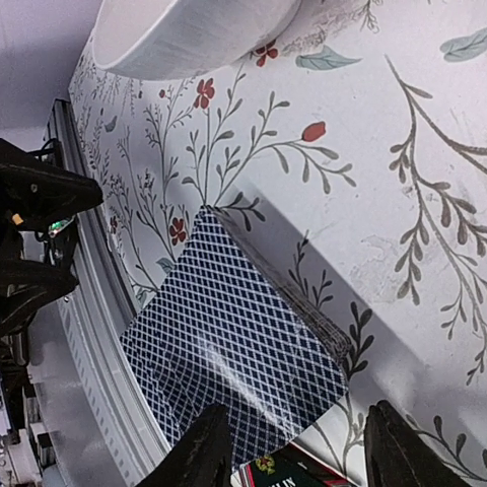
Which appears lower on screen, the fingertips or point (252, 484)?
point (252, 484)

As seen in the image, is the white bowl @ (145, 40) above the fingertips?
yes

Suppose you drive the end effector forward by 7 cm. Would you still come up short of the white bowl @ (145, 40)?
no

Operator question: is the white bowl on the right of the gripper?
no

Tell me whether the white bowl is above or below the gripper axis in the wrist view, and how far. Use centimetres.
10.7 cm up

